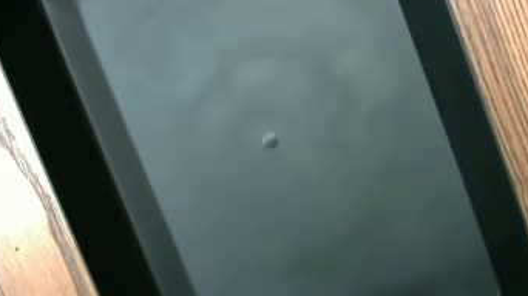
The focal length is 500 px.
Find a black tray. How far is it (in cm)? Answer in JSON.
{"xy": [238, 80], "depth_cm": 25.1}
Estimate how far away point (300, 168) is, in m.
0.255
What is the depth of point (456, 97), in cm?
23.5
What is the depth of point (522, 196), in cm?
25.4
